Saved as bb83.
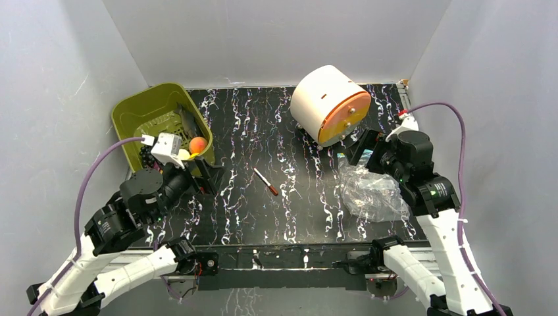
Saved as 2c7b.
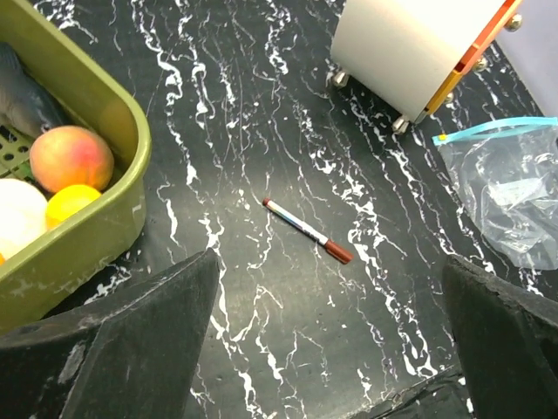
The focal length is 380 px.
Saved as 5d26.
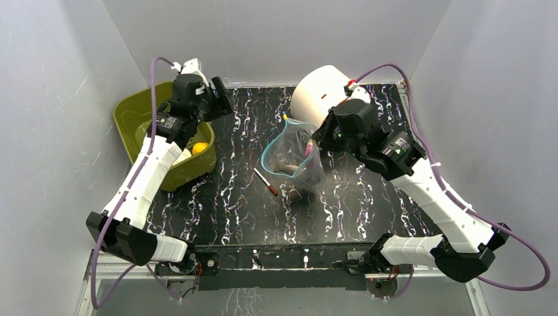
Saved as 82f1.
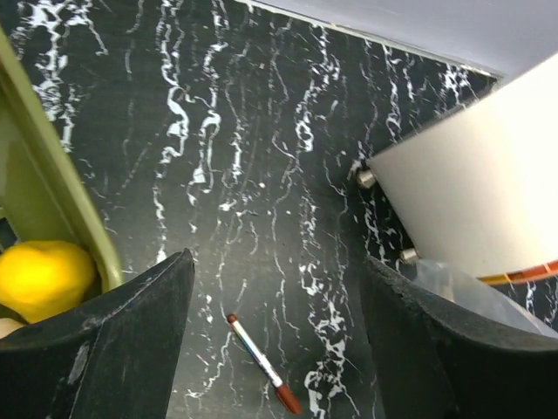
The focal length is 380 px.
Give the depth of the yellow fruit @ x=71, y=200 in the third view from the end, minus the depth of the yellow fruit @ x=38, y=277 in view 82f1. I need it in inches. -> 2.1 inches
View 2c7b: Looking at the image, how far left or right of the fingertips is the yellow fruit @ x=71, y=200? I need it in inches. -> 9.4 inches left
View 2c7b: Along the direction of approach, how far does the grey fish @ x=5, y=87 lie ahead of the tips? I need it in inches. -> 10.7 inches
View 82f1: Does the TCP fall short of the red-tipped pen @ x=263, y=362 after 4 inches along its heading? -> no
